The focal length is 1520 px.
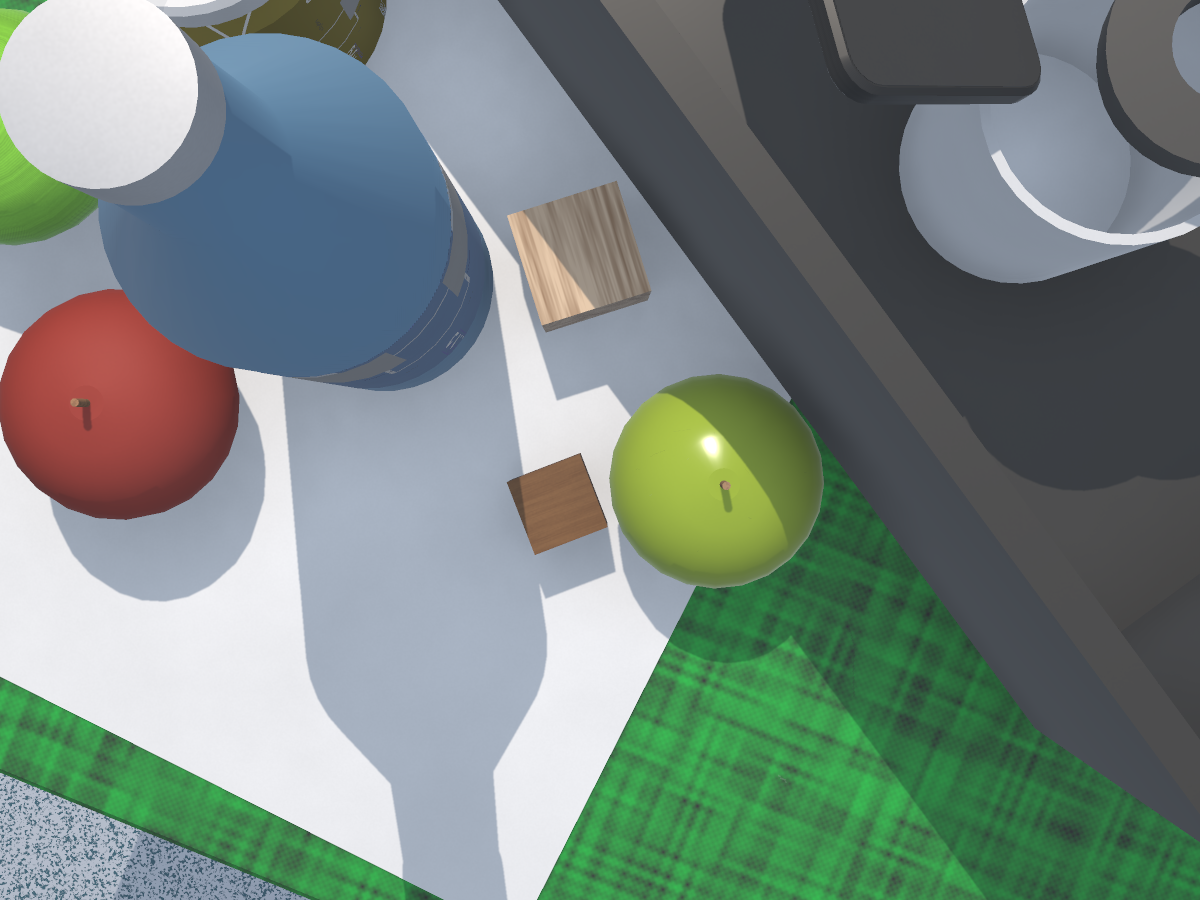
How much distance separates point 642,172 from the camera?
486mm

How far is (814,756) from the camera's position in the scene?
1.740ft

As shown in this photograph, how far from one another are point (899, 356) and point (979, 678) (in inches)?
8.27

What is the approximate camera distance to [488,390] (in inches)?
20.76

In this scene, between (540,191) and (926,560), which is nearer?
(926,560)

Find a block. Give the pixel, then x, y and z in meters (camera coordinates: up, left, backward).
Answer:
(557, 503), at (-0.018, 0.014, -0.502)

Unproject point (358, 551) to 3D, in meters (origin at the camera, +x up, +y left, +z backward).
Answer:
(-0.035, 0.084, -0.528)

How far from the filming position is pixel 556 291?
19.28 inches

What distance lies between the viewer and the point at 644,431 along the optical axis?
476 millimetres

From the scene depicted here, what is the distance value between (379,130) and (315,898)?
1.021ft

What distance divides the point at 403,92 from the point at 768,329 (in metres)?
0.160

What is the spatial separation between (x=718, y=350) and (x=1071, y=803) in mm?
201

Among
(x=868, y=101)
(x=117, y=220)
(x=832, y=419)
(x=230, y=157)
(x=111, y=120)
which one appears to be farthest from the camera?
(x=832, y=419)

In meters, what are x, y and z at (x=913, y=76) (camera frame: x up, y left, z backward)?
(0.093, -0.078, -0.377)

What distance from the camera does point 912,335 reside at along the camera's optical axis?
1.720ft

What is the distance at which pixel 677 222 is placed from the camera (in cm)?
49.0

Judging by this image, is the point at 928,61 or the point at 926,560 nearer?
the point at 928,61

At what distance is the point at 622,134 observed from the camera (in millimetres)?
470
